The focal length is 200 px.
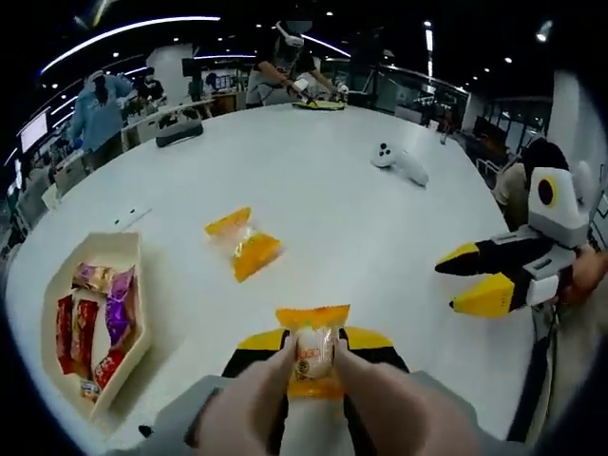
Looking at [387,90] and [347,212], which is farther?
[387,90]

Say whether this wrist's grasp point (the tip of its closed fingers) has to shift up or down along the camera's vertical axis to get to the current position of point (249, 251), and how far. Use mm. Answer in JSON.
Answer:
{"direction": "up", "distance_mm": 36}

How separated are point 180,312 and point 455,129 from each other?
413.3 cm

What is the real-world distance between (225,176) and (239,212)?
14.7 cm

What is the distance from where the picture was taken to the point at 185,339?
0.118 metres

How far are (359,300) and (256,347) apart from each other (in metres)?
0.104

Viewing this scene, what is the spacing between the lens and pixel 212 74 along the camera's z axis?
130.67 inches

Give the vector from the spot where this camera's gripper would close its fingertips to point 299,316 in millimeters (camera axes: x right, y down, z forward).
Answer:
(-5, 6, 6)

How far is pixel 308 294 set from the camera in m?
0.162

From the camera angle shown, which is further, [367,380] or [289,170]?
[289,170]

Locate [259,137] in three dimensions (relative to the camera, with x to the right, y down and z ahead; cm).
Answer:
(-13.4, -26.0, 48.1)

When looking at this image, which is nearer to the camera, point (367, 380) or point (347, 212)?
point (367, 380)

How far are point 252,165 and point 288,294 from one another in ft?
0.864

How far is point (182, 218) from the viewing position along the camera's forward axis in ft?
0.724

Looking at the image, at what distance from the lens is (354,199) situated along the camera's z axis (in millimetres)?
275

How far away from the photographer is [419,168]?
327 mm

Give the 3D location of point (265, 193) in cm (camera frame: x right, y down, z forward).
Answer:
(-6.2, -5.7, 27.0)

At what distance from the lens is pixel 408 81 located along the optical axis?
12.243ft

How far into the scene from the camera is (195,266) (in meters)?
0.171

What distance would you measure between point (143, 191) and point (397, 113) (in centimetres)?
527.2

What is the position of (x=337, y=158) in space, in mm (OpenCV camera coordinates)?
(57, -157, 390)

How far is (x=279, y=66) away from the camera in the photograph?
100.0 cm

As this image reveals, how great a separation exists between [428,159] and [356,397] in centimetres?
62.5

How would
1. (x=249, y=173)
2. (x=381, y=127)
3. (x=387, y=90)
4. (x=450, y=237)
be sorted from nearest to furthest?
(x=450, y=237) → (x=249, y=173) → (x=381, y=127) → (x=387, y=90)

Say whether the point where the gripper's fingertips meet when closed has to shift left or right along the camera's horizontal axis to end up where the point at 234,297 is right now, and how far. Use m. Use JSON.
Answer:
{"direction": "left", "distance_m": 0.061}

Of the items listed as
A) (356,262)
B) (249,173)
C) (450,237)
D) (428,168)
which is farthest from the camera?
(428,168)

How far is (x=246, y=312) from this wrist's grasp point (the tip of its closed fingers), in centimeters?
5.3
